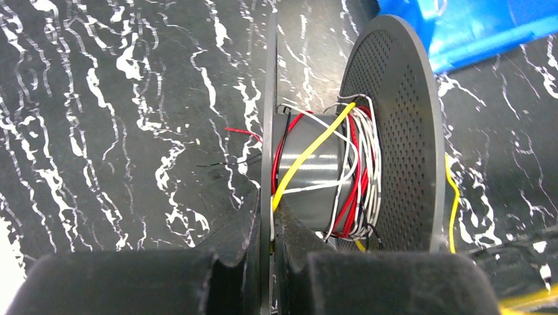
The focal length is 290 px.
Query: In three-dimensional space, how far apart are pixel (301, 167) and the spool at (389, 131)? No need to be exact.
Result: 5 cm
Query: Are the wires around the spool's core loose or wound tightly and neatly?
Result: Loosely wound
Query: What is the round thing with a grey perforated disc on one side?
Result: A cable spool
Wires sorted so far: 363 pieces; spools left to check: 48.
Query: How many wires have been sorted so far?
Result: 363 pieces
Query: Depth of pixel (511, 301) from the viewer? No need to be exact.
Result: 33 cm
Query: Compared with the spool at (389, 131), is pixel (212, 149) closer to the camera?
Result: no
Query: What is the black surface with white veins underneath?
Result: The spool wound with wires is on top of it.
